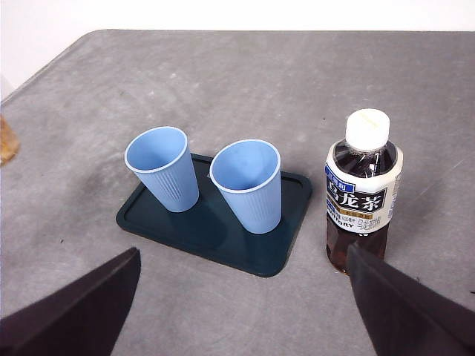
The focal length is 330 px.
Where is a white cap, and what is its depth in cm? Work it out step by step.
Pixel: (368, 124)
Edges: (367, 108), (367, 150)
Size in the image = 150 - 108 = 42 px
Physical size ≈ 3.2 cm
Depth = focal length × physical size / size in the image = 330 × 3.2 / 42 = 25.1 cm
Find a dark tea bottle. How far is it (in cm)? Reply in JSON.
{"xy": [364, 167], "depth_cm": 26.2}
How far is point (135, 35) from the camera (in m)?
0.915
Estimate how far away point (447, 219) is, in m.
0.408
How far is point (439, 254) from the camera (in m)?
0.382
